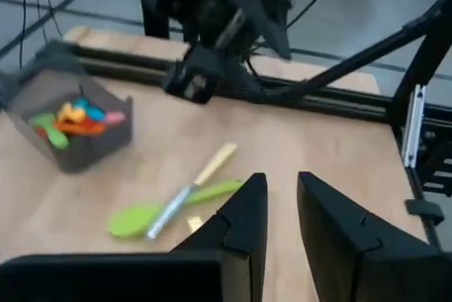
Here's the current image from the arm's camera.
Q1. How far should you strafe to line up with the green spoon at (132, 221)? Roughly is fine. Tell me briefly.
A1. Should be 7 inches left.

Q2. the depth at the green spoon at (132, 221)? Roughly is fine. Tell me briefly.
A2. Looks like 17 inches.

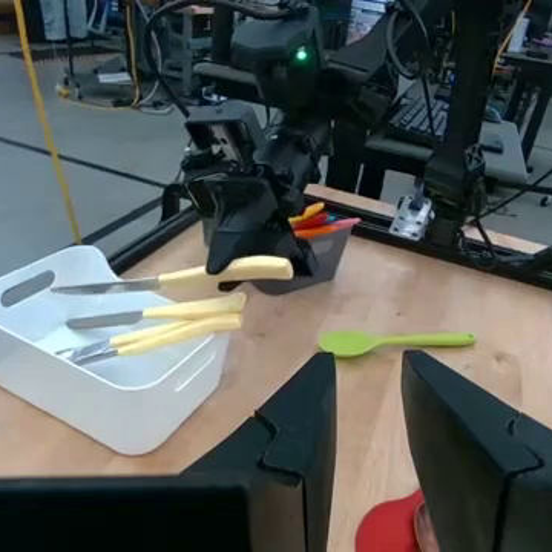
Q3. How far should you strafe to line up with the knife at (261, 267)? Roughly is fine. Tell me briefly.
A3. Should be 2 inches left.

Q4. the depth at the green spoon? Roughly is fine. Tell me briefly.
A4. Looks like 21 inches.

